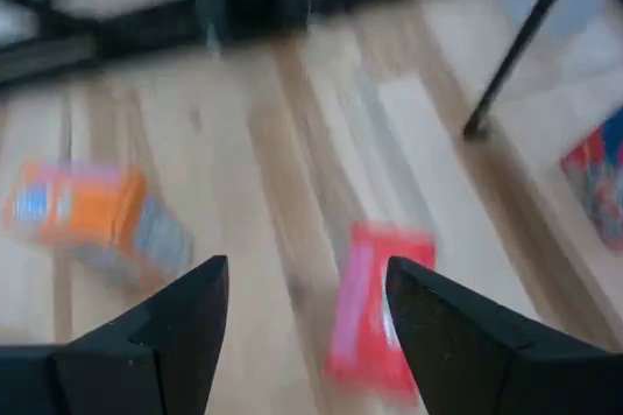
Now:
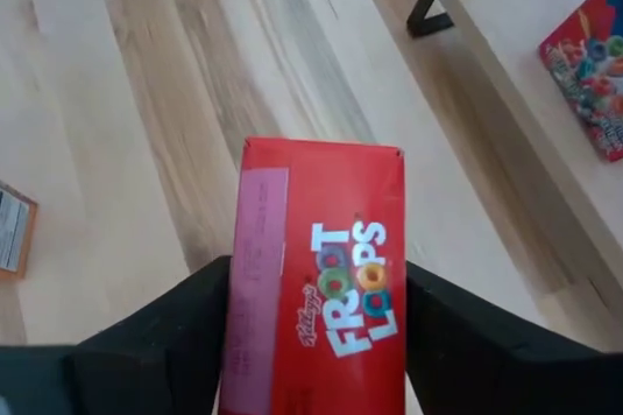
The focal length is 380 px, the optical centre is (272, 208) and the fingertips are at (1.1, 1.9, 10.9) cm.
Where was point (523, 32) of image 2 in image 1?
[548, 147]
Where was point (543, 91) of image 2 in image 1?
[562, 193]
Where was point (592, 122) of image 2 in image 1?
[598, 221]
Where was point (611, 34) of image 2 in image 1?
[604, 161]
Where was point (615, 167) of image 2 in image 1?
[617, 256]
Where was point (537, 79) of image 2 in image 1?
[557, 184]
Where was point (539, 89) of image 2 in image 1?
[559, 191]
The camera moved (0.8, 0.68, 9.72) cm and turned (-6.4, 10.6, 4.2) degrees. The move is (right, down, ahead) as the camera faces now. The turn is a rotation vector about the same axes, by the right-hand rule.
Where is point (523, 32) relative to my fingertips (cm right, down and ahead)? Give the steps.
Match in image 1: (548, 147)
Lens distortion: small
Without the rotation = (548, 147) rotated by (6.4, -10.6, -4.2) degrees = (452, 95)
Parallax in x = 452 - 523 = -71 px
Pixels from centre = 452 - 272 = 180 px
Depth = (focal length · move right - pixels from centre · move ahead) / parallax = (380 · 0.8 - 180 · 9.72) / (-71) = (304 - 1749.6) / (-71) = -1445.6 / (-71) = 20.4 cm
Right of the camera ≈ 13.7 cm
Down from the camera ≈ -9.6 cm
From the fingertips = (right, down, depth) - fingertips = (13.7, -9.6, 20.4) - (1.1, 1.9, 10.9) = (12.6, -11.5, 9.5) cm
Between the fingers? no
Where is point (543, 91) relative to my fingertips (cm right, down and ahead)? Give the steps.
Match in image 1: (562, 193)
Lens distortion: small
Without the rotation = (562, 193) rotated by (6.4, -10.6, -4.2) degrees = (463, 137)
Parallax in x = 463 - 543 = -80 px
Pixels from centre = 463 - 272 = 191 px
Depth = (focal length · move right - pixels from centre · move ahead) / parallax = (380 · 0.8 - 191 · 9.72) / (-80) = (304 - 1856.52) / (-80) = -1552.52 / (-80) = 19.4 cm
Right of the camera ≈ 14.0 cm
Down from the camera ≈ -6.1 cm
From the fingertips = (right, down, depth) - fingertips = (14.0, -6.1, 19.4) - (1.1, 1.9, 10.9) = (12.9, -8.0, 8.5) cm
Between the fingers? no
